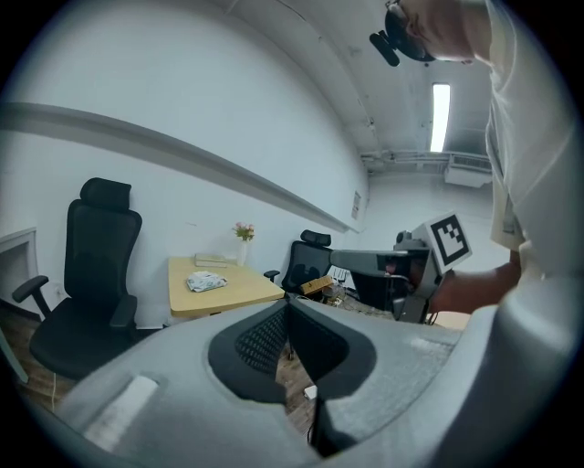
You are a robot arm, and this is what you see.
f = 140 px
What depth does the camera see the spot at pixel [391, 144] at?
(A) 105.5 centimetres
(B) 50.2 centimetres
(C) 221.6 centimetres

C

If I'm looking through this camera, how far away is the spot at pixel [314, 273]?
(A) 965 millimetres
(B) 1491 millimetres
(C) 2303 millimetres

B

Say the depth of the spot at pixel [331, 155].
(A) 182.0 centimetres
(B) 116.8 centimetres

A

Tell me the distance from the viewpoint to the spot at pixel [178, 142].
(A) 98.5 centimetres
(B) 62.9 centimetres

B

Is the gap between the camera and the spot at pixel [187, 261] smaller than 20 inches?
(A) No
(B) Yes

A

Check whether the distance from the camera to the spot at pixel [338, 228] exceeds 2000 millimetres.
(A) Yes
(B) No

A

